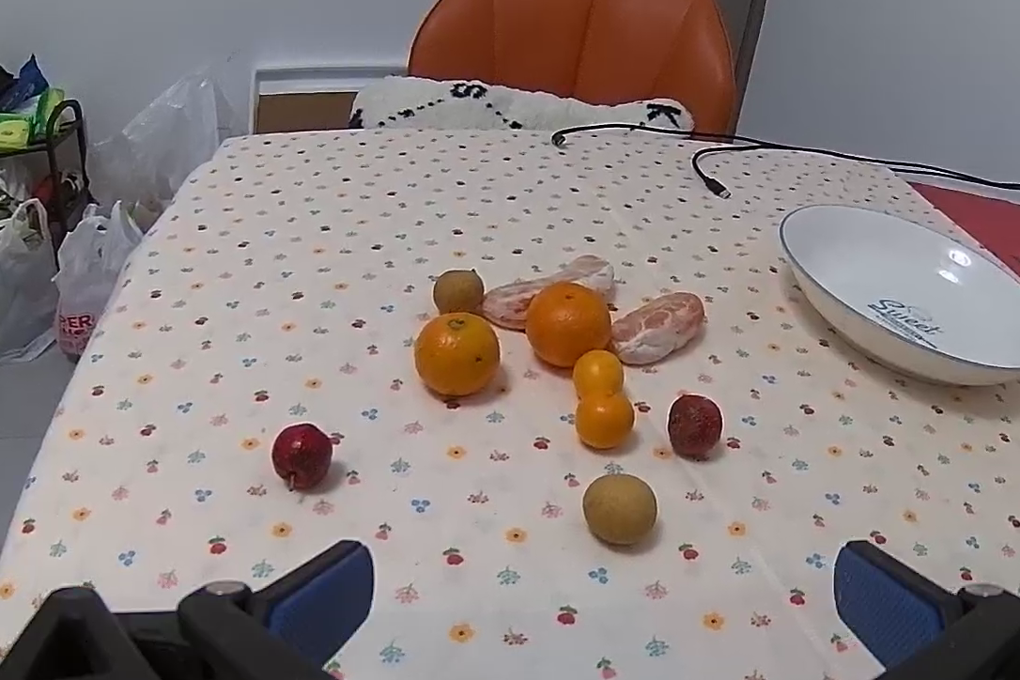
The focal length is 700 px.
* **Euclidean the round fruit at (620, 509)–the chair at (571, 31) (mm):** 907
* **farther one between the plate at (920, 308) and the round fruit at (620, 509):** plate
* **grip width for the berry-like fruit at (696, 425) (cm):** 2.4
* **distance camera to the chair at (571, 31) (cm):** 95.2
